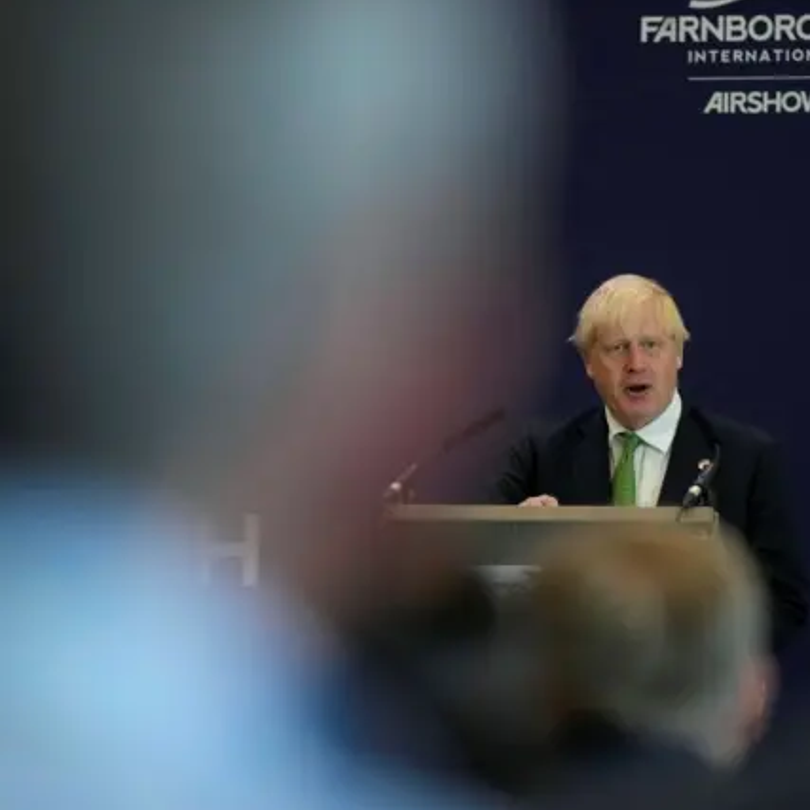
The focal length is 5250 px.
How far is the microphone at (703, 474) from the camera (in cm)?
763.3
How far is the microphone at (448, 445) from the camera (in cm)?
819.6
